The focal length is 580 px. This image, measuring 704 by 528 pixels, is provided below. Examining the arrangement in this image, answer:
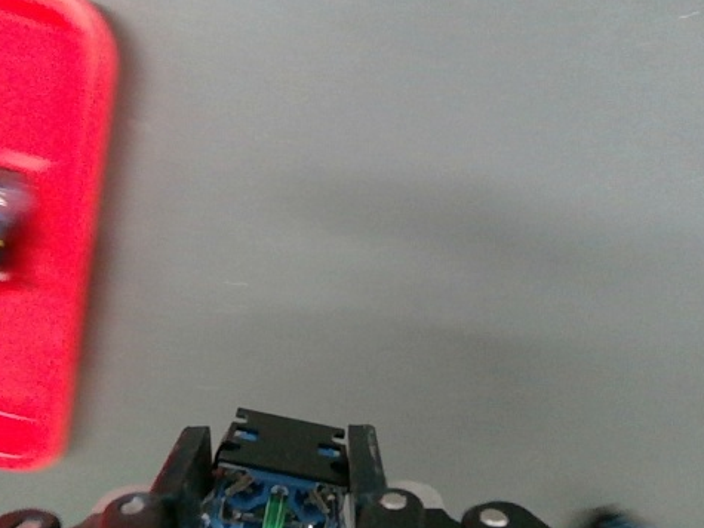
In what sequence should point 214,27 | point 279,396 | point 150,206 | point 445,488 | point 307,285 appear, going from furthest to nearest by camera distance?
point 445,488 → point 279,396 → point 307,285 → point 150,206 → point 214,27

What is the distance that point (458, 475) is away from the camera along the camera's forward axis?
44.6 cm

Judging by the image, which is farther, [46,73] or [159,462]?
[159,462]

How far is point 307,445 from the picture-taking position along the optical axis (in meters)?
0.147

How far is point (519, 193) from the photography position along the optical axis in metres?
0.367

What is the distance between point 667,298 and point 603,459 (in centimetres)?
13.4

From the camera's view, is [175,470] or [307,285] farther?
[307,285]

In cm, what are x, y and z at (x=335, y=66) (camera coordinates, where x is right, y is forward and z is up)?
(-1.0, 33.5, 11.5)

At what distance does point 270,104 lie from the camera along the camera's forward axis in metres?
0.342

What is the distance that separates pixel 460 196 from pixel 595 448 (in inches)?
8.92

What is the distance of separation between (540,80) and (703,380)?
249 mm

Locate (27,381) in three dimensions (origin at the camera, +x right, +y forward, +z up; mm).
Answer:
(-238, 404, -86)

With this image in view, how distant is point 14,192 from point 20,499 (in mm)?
270

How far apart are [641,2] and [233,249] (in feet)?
0.914

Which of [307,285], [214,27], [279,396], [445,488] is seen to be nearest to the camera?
[214,27]

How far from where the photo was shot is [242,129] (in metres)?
0.346

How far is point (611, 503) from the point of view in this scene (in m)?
0.460

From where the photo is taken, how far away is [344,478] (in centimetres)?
13.6

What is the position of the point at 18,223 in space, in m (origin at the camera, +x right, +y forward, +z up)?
(-0.211, 0.349, 0.026)

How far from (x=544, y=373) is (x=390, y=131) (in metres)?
0.204

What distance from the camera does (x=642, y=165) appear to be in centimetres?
36.3

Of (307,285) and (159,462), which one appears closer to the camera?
(307,285)

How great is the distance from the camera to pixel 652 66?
341 mm
